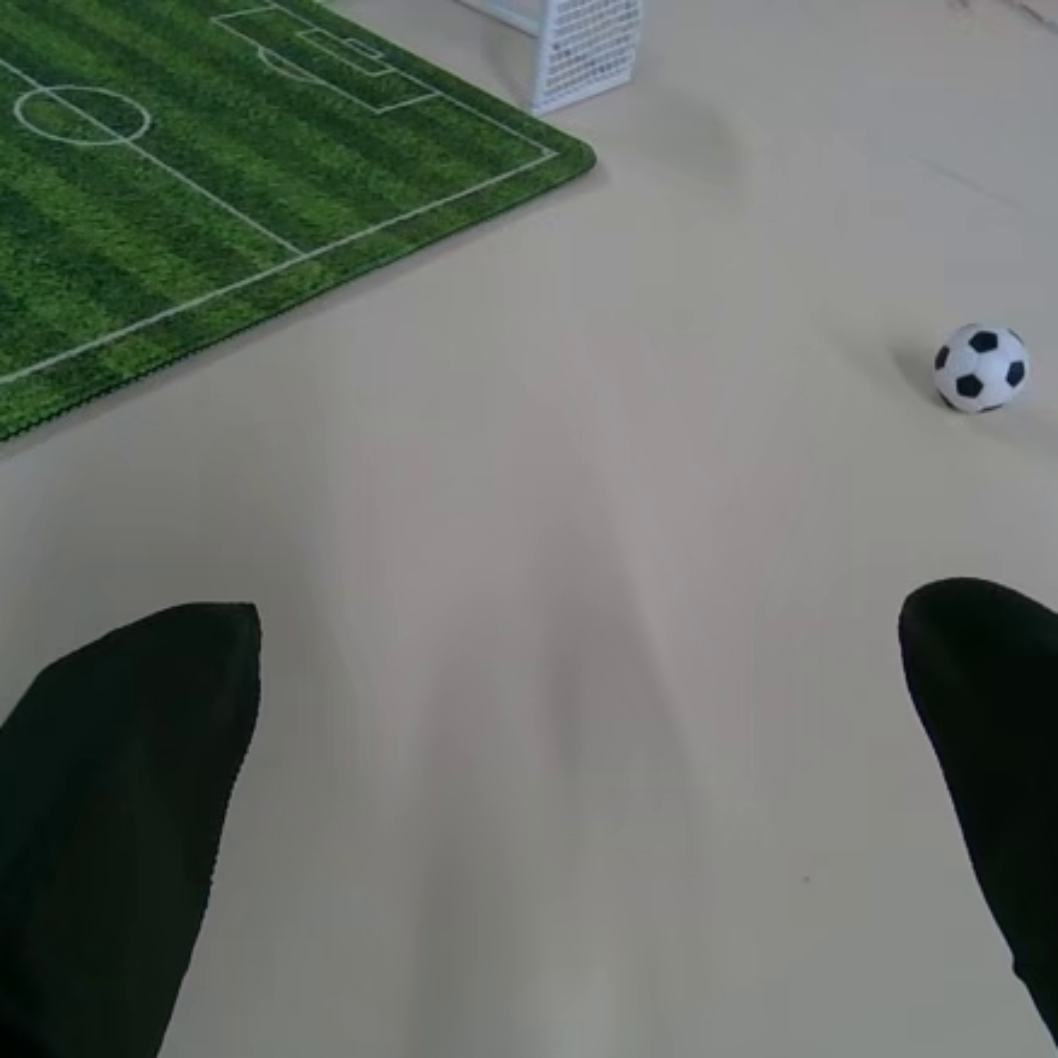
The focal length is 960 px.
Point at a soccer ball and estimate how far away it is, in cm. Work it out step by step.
Pixel: (979, 370)
Edges: (933, 368), (1030, 368)
Span in pixels = 1030 - 933 = 97 px
True span ≈ 2.5 cm
Distance = focal length × true span / span in pixels = 960 × 2.5 / 97 = 24.7 cm
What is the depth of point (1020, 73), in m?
0.469
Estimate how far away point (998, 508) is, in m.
0.227
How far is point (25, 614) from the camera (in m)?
0.161
